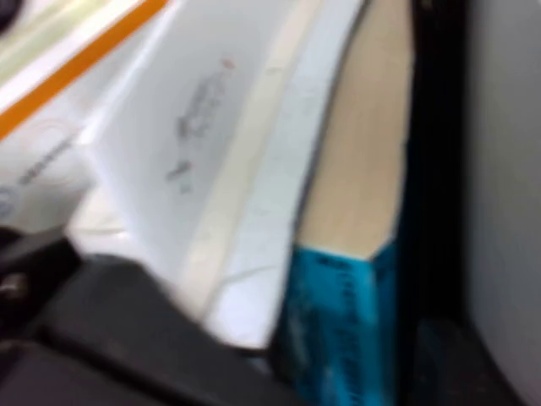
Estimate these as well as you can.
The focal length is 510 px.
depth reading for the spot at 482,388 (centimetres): 8.1
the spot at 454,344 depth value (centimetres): 9.6
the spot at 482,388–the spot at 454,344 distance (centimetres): 1.5
